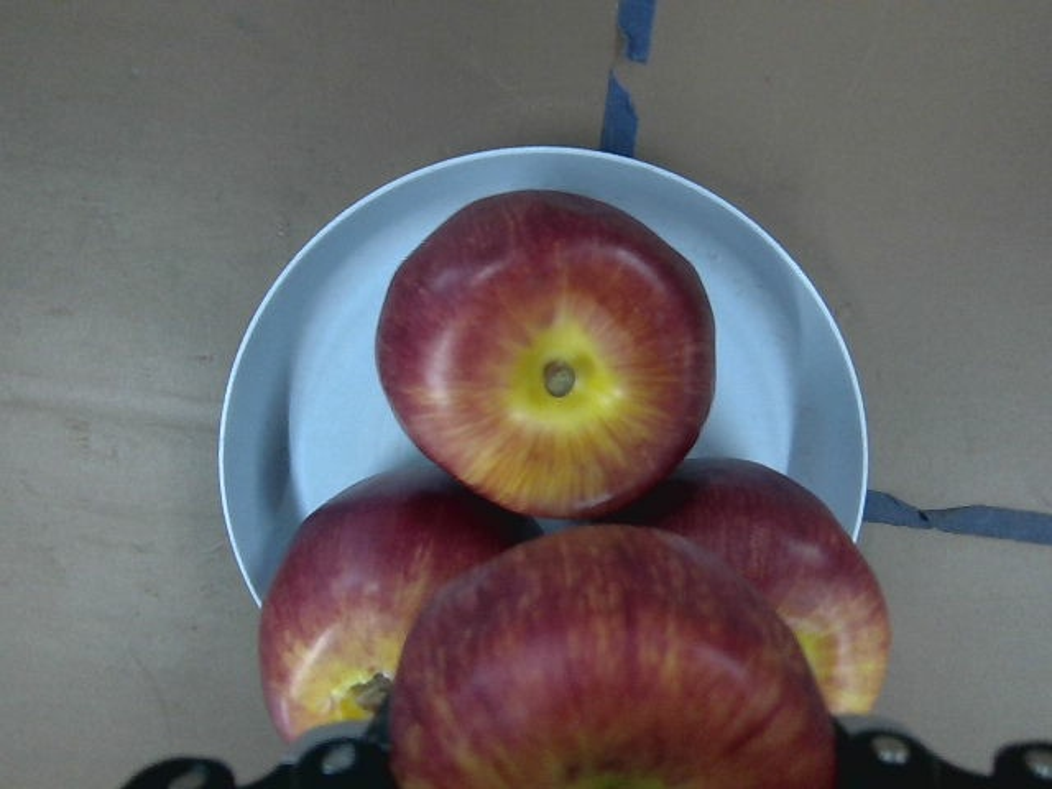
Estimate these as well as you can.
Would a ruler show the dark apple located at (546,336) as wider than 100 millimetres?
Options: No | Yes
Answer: No
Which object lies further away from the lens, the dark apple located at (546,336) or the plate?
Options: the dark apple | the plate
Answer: the plate
